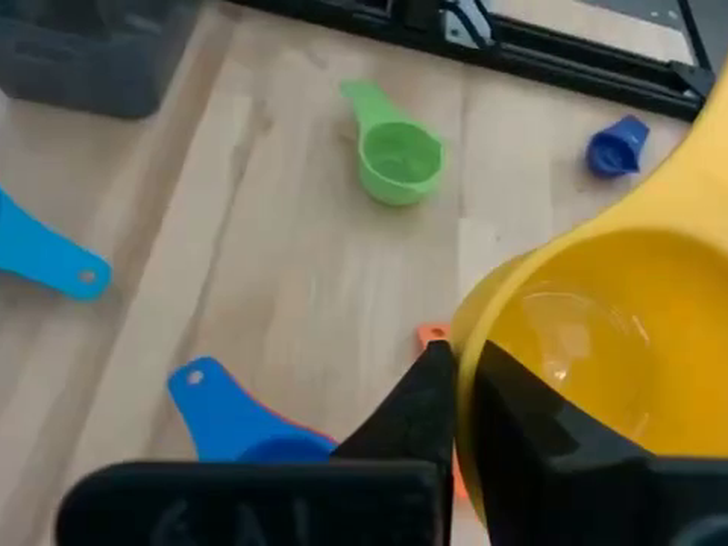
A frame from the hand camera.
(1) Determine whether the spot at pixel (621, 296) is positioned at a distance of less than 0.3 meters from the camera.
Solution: yes
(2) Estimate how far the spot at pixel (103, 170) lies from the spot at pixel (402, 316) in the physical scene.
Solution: 0.260 meters
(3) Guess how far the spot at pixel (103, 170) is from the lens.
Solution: 0.402 meters
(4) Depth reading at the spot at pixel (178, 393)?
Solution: 0.270 meters
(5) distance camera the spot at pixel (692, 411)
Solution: 0.127 meters
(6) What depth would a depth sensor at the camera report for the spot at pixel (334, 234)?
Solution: 0.405 meters
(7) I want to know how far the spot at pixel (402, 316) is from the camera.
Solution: 0.380 meters
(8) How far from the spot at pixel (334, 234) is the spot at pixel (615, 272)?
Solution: 0.294 meters
